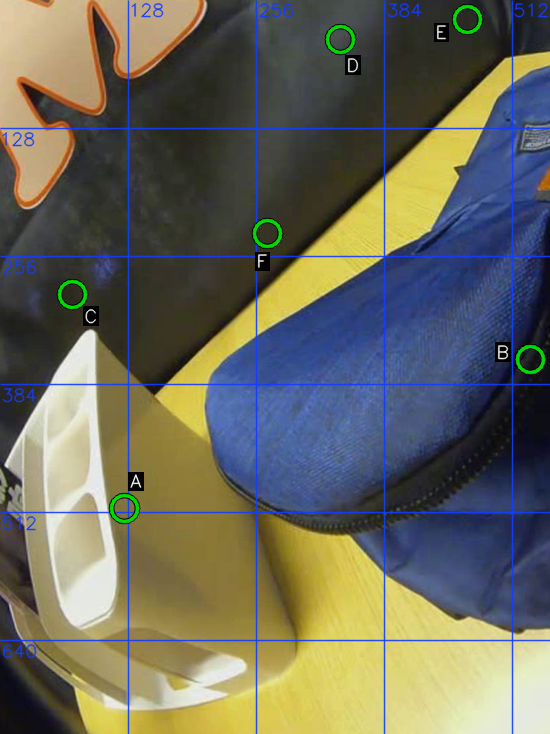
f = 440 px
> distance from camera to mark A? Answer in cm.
21.2 centimeters
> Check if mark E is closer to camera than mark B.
No
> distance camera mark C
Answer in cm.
54.2 centimeters
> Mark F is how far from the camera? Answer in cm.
55.4 centimeters
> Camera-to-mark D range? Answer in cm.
42.2 centimeters
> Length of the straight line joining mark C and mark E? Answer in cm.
80.8 centimeters
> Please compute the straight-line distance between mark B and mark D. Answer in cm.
53.8 centimeters
